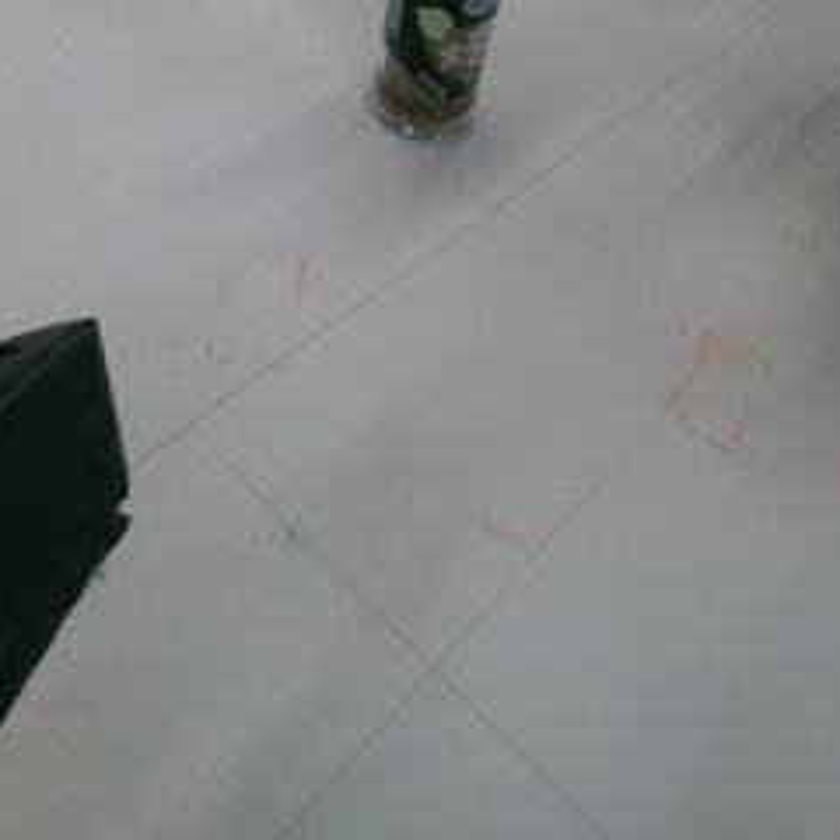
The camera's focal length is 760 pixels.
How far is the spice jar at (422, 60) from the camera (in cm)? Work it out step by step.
Physical span ≈ 3.3 cm
Edge pixels: (385, 52), (477, 73)
Apparent span = sqrt((477 - 385)^2 + (73 - 52)^2) = 94 px
Distance from the camera = focal length * physical span / apparent span = 760 * 3.3 / 94 = 26.7 cm
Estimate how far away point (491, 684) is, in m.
0.19
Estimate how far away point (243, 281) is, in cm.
23.6
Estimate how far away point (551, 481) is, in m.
0.22
